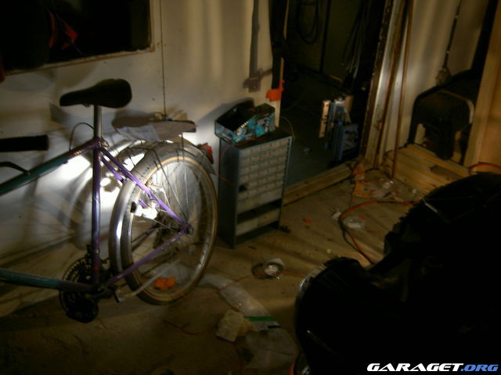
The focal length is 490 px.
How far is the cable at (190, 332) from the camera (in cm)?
200.5
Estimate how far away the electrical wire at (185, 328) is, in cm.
200.5
